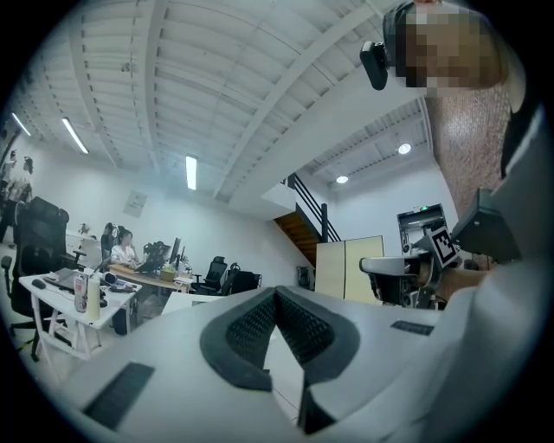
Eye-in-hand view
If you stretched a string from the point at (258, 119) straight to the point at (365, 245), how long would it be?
351 centimeters.

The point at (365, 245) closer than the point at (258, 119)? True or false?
False.

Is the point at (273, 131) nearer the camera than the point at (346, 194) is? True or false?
True.

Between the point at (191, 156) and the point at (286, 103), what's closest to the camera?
The point at (286, 103).

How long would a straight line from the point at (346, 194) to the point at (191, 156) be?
818 centimeters.

